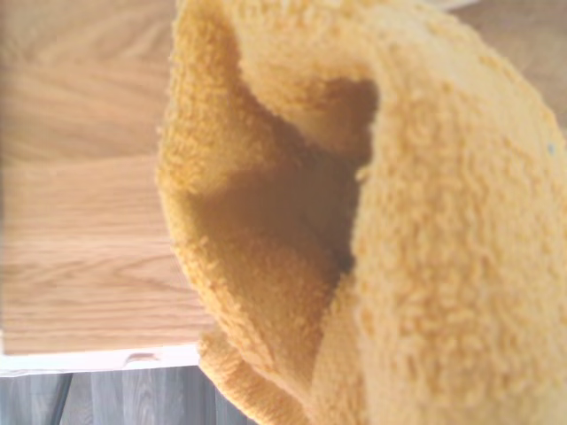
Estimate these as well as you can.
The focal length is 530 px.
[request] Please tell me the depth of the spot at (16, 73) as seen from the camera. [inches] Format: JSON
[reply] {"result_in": 10.1}
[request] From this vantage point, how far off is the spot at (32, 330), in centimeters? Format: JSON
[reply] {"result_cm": 25.9}
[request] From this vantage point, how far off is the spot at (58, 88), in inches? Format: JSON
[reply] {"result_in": 10.2}
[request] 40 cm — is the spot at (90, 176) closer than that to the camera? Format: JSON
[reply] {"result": true}
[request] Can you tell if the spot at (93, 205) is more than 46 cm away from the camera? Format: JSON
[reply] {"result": false}
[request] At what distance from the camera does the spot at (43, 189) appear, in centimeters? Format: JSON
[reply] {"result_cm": 25.5}
